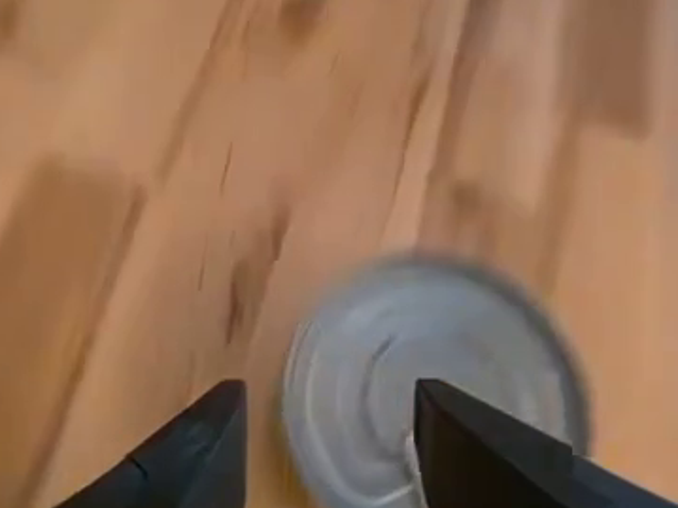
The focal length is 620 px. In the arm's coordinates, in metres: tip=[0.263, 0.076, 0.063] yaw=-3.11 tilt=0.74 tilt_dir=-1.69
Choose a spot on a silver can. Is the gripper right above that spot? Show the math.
Silver can: at (380, 374)
Spot straight below the gripper: (280, 460)
Offset right in the image ~ 0.024 m
Offset up in the image ~ 0.019 m
Image right, in the arm's axes = (cos(yaw), sin(yaw)) = (cos(-3.11), sin(-3.11)) = (-1.000, -0.032)
Image up, in the arm's axes = (-sin(yaw), cos(yaw)) = (0.032, -1.000)
Move = offset right * image right + offset up * image up = 0.024 * (-1.000, -0.032) + 0.019 * (0.032, -1.000) = (-0.023, -0.020) m
New position = tip + move = (0.263, 0.076) + (-0.023, -0.020) = (0.240, 0.056) m
Distance to move = sqrt((-0.023)**2 + (-0.020)**2) = 0.030 m
Lined up (within 0.02 m)? 0.030 >= 0.02, so no
